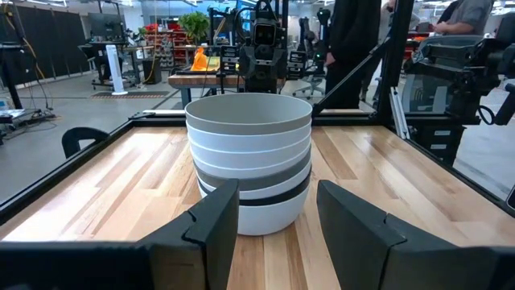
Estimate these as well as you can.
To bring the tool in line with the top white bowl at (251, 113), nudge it left.
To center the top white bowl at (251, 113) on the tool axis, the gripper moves 2 centimeters to the left and 3 centimeters down.
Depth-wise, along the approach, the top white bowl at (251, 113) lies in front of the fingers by 29 centimeters.
